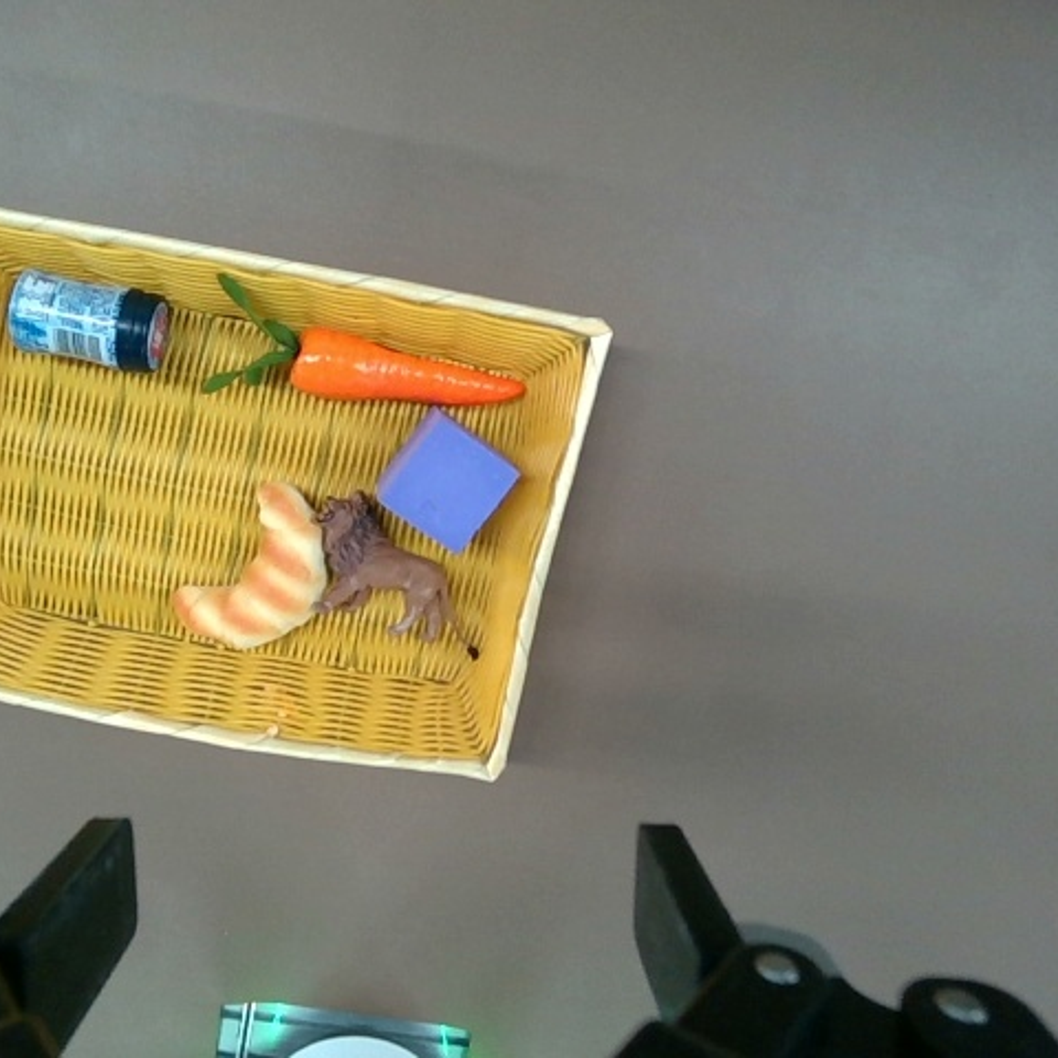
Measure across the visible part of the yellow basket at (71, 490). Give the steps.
Actual span ≈ 28.8 cm
Edge pixels: (170, 735), (261, 257)
Span in the image = √((261 - 170)² + (735 - 257)²) = 487 px
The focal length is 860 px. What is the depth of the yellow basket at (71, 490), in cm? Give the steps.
Distance from the camera = focal length · actual span / span in the image = 860 · 28.8 / 487 = 50.9 cm
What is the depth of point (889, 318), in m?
0.549
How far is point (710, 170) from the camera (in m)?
0.525
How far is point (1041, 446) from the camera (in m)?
0.570
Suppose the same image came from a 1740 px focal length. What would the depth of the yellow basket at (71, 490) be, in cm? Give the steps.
Distance from the camera = focal length · actual span / span in the image = 1740 · 28.8 / 487 = 102.9 cm
